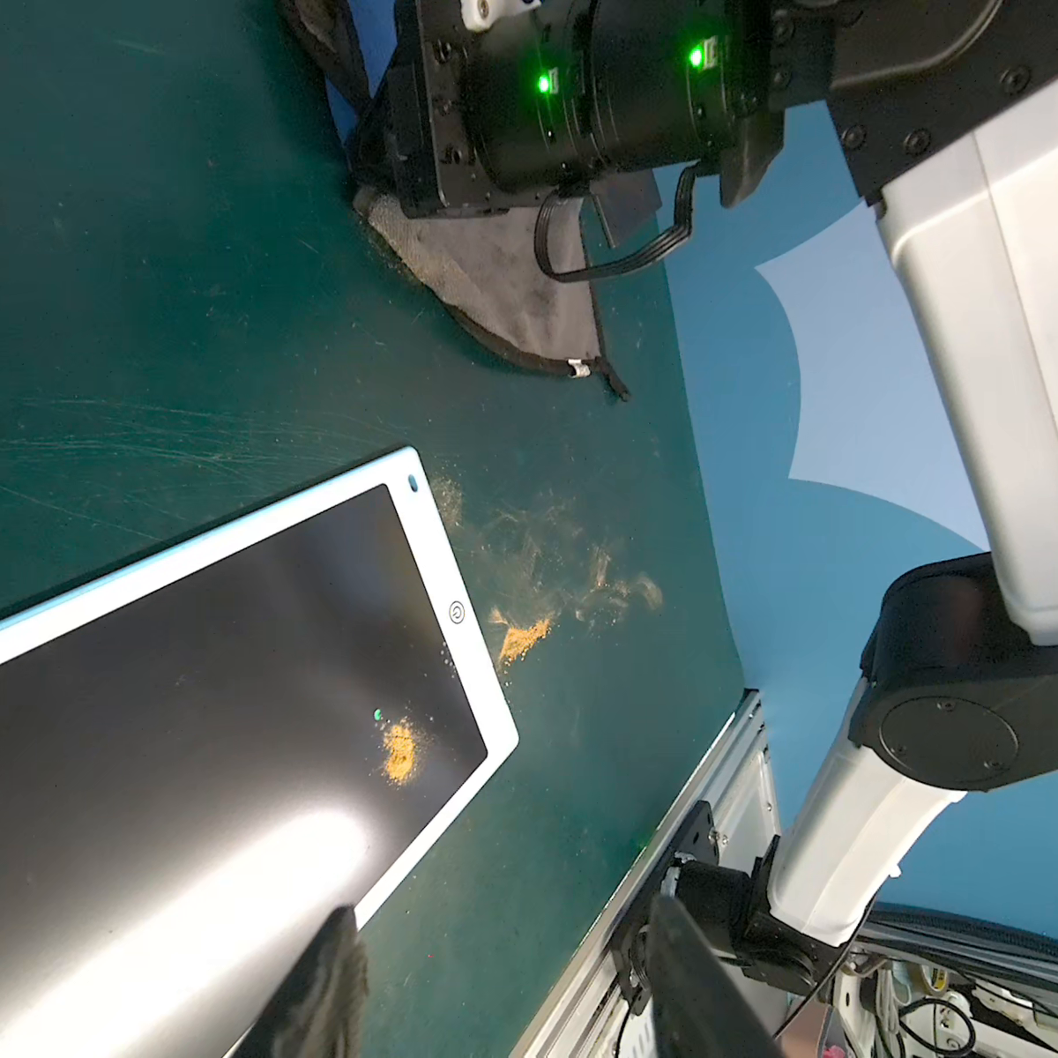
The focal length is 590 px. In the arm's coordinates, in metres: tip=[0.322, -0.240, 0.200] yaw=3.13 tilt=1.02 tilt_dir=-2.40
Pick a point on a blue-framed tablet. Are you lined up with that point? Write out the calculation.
Blue-framed tablet: at (67, 828)
Spot straight below the gripper: (115, 767)
Offset right in the image: about -0.013 m
Offset up in the image: about -0.017 m
Image right, in the arm's axes = (cos(yaw), sin(yaw)) = (cos(3.13), sin(3.13)) = (-1.000, 0.012)
Image up, in the arm's axes = (-sin(yaw), cos(yaw)) = (-0.012, -1.000)
Move = offset right * image right + offset up * image up = -0.013 * (-1.000, 0.012) + (-0.017) * (-0.012, -1.000) = (0.013, 0.017) m
Goal = tip + move = (0.322, -0.240) + (0.013, 0.017) = (0.335, -0.223) m
Distance to move = sqrt(0.013^2 + 0.017^2) = 0.021 m
Lined up (within 0.02 m)? 0.021 >= 0.02, so no
